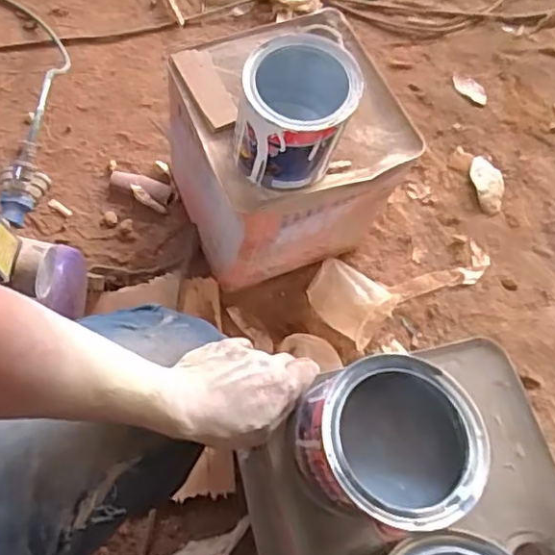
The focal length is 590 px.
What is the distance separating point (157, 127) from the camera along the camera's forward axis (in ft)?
3.152

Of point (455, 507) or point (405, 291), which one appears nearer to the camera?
point (455, 507)

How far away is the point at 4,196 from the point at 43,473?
10.97 inches

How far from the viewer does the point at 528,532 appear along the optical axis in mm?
565

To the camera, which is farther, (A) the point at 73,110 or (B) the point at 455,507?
(A) the point at 73,110

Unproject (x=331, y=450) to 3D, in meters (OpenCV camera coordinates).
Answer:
(0.030, 0.113, 0.429)

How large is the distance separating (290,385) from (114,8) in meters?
0.814

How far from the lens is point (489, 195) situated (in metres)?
0.973

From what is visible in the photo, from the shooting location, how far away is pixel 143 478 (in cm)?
50.7

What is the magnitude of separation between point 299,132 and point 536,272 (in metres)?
0.536

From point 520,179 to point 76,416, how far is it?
32.39 inches

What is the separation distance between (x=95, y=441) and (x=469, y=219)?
26.52 inches

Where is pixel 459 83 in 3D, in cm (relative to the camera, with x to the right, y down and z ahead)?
(30.0, -33.8, 105.2)

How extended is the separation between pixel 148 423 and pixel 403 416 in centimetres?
18.9

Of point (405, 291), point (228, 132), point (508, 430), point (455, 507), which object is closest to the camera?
point (455, 507)

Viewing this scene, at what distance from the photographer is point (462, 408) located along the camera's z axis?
1.491 feet

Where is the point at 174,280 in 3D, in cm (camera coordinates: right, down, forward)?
(-15.4, 0.2, 84.8)

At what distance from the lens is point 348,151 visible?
68.2 centimetres

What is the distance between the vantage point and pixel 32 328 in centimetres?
34.7

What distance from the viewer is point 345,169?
671mm

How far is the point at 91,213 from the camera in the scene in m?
0.877

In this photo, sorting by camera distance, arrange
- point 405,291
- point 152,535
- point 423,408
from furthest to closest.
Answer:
1. point 405,291
2. point 152,535
3. point 423,408

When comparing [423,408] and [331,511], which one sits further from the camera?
[331,511]
